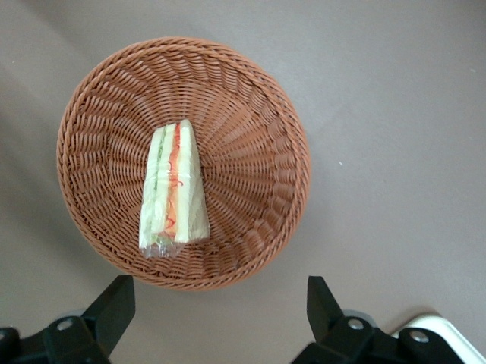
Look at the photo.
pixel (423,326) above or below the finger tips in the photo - below
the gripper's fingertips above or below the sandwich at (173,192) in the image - below
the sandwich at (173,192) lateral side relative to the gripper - left
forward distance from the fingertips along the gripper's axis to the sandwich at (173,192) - 13 cm
